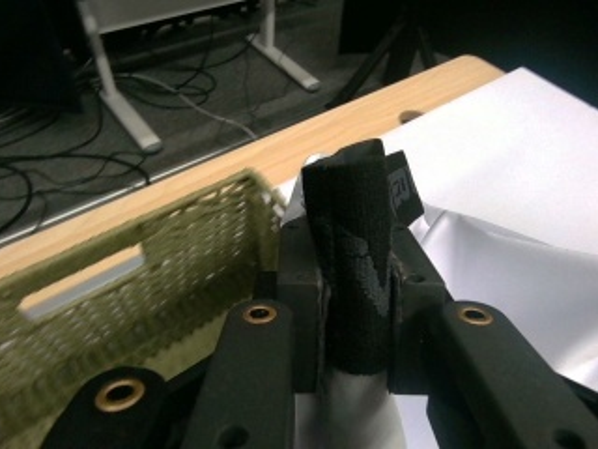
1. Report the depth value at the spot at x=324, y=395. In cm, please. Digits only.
8.4
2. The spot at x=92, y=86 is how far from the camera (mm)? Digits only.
1654
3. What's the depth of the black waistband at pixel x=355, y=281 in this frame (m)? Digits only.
0.079
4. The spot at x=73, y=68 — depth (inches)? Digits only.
66.9
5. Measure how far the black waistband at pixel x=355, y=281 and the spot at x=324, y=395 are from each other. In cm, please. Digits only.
2.6
